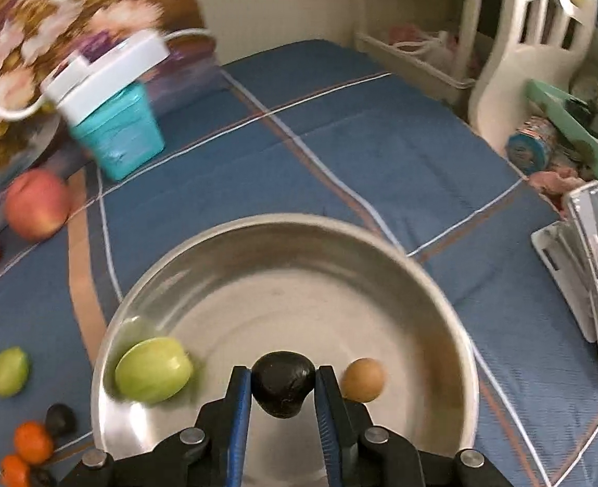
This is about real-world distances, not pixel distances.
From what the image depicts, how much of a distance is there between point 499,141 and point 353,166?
19.4 centimetres

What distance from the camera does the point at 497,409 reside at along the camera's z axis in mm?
162

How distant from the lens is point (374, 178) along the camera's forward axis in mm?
271

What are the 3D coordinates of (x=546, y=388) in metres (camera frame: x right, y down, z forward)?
(0.186, 0.095, 0.164)

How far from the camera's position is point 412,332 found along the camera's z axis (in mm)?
187

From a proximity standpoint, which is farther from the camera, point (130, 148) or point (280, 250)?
point (130, 148)

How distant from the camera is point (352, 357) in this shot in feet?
0.632

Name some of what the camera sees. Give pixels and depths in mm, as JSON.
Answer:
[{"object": "green fruit", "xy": [153, 369], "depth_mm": 162}, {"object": "black fruit", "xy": [283, 390], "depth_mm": 108}]

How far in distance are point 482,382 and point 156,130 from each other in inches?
14.42

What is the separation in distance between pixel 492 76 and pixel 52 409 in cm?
50.0

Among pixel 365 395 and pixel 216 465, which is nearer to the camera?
pixel 216 465

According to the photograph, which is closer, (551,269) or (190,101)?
(551,269)

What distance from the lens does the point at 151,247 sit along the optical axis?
0.786 feet

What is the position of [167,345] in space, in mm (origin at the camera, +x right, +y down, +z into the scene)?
(-79, 60, 174)

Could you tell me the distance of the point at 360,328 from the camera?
201mm

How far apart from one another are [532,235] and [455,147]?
0.117m

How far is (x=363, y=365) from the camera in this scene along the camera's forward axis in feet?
0.562

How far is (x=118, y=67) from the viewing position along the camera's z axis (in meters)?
0.228
